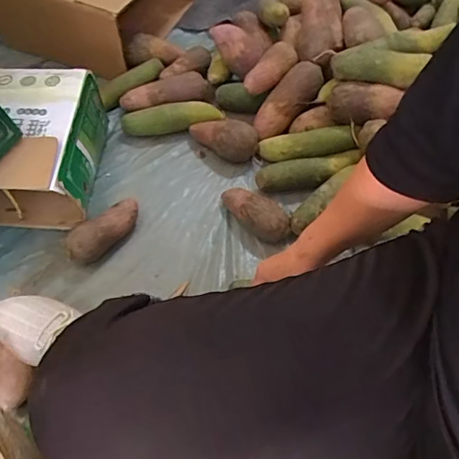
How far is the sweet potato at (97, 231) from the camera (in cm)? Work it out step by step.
Edge pixels: (67, 253), (138, 210)
Actual span ≈ 13.9 cm
Apparent span = √((138 − 67)² + (253 − 210)²) = 83 px
Focal length ≈ 460 px
Distance = focal length × actual span / apparent span = 460 × 13.9 / 83 = 77.0 cm
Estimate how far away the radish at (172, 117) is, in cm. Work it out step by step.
Edge pixels: (122, 129), (219, 109)
Actual span ≈ 20.2 cm
Apparent span = √((219 − 122)² + (129 − 109)²) = 99 px
Distance = focal length × actual span / apparent span = 460 × 20.2 / 99 = 93.9 cm
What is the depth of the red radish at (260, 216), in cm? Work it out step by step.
Edge pixels: (228, 189), (288, 238)
Actual span ≈ 13.5 cm
Apparent span = √((288 − 228)² + (238 − 189)²) = 77 px
Distance = focal length × actual span / apparent span = 460 × 13.5 / 77 = 80.6 cm
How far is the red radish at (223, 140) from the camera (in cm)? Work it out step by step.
Edge pixels: (191, 125), (252, 157)
Actual span ≈ 13.4 cm
Apparent span = √((252 − 191)² + (157 − 125)²) = 69 px
Distance = focal length × actual span / apparent span = 460 × 13.4 / 69 = 89.3 cm
